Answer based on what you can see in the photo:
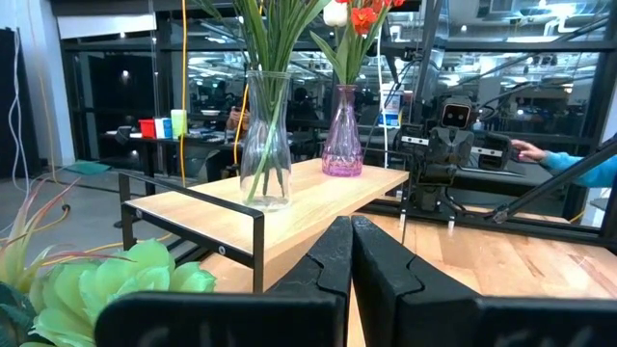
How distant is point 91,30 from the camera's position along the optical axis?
366.7 cm

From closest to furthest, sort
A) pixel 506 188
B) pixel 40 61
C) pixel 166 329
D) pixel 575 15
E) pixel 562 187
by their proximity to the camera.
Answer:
pixel 166 329 → pixel 562 187 → pixel 506 188 → pixel 575 15 → pixel 40 61

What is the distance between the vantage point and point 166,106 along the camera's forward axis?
3604 millimetres

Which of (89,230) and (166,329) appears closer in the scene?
(166,329)

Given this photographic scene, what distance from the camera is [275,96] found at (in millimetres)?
313

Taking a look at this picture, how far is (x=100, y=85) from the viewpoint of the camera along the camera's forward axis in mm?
3790

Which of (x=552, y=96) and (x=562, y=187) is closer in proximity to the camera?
(x=562, y=187)

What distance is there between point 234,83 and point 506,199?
3.157 metres

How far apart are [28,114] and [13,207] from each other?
1.352m

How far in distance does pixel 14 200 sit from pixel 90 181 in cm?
73.1

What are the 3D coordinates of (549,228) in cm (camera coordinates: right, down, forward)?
(51.9, 11.4, 67.4)

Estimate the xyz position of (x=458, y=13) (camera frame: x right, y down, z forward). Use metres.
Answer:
(1.511, -1.672, 3.175)

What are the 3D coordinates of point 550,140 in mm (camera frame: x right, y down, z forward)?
(2437, -372, 3141)

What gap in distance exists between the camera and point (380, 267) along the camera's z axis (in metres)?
0.067

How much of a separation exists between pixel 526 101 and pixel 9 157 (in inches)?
214.55

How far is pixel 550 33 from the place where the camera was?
301.8 cm

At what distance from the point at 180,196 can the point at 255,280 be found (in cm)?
18.4

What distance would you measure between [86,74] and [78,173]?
1.216 m

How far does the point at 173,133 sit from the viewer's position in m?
2.183

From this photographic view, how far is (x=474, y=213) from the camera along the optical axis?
2.377ft

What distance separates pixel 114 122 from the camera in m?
3.840

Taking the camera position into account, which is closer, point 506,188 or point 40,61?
point 506,188

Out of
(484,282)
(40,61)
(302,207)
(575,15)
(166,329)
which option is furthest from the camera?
(40,61)
